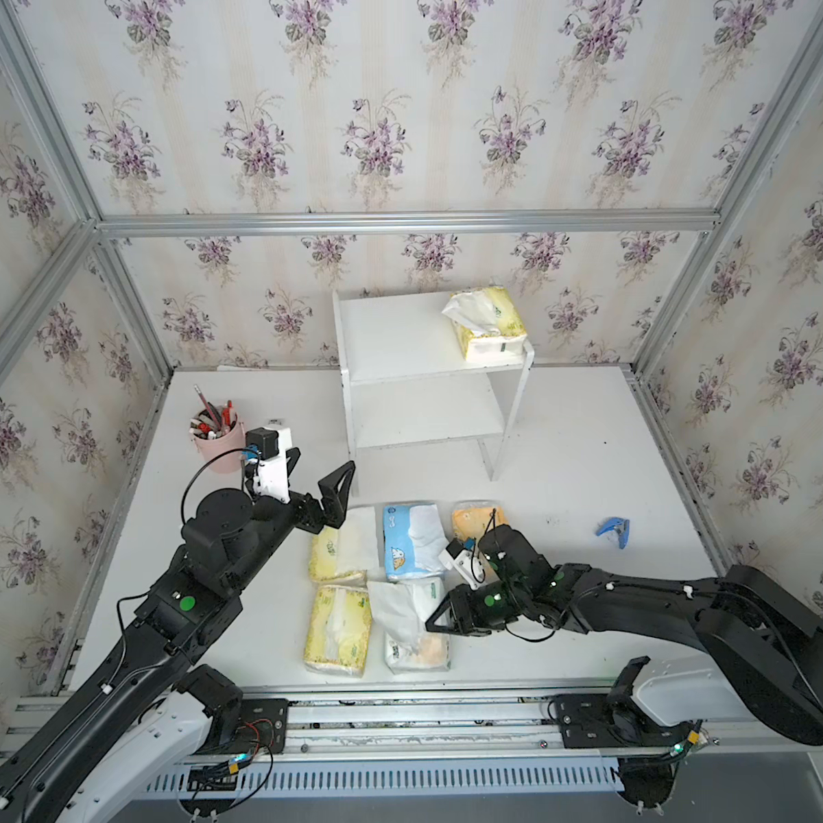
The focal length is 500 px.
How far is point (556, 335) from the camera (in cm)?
121.8
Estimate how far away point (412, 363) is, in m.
0.771
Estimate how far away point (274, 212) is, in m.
0.967
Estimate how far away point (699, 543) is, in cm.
94.6
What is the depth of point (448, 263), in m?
1.068
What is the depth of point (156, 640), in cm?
48.7
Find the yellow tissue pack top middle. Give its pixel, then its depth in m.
(339, 629), 0.790 m
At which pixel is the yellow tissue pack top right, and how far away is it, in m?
(487, 324), 0.769 m
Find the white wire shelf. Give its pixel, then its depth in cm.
(408, 382), 76.2 cm
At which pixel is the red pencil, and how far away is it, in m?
(214, 413), 0.996 m
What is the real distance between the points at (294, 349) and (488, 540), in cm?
70.6
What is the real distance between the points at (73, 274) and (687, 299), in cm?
121.7
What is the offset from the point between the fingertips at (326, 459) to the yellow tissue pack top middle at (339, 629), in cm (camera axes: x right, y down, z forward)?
0.9, 27.8, 9.6
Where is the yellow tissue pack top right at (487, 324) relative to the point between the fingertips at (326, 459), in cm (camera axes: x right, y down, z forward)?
23.8, -20.0, 7.5
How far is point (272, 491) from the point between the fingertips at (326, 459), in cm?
10.6
